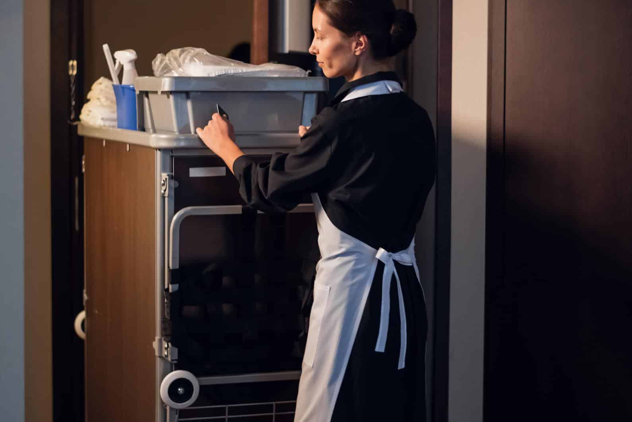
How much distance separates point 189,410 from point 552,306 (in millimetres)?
954

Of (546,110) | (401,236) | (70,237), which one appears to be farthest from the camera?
(70,237)

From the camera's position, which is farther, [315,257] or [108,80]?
[108,80]

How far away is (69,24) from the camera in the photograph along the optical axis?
3.32m

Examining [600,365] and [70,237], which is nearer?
[600,365]

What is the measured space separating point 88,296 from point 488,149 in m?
1.24

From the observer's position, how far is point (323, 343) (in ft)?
6.43

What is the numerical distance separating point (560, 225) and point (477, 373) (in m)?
0.55

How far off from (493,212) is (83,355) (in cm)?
167

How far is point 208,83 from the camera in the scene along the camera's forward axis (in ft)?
7.08

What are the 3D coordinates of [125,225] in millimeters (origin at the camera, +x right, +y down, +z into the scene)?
(-484, 36, 2416)

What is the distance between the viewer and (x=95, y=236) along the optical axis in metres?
2.71

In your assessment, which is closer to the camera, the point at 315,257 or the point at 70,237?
the point at 315,257

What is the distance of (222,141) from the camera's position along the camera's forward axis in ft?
6.78

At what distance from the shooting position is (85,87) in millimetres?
4633

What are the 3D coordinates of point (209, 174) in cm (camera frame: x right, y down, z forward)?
(-25, -8, 218)

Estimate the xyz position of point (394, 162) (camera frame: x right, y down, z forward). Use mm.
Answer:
(160, -98, 1905)

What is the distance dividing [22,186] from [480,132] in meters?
1.32

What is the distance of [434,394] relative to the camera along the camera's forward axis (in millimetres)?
2788

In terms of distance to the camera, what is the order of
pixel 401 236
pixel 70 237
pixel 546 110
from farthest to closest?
1. pixel 70 237
2. pixel 546 110
3. pixel 401 236

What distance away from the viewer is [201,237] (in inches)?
86.7

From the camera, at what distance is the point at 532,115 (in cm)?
246

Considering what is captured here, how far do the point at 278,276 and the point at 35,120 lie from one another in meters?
1.52
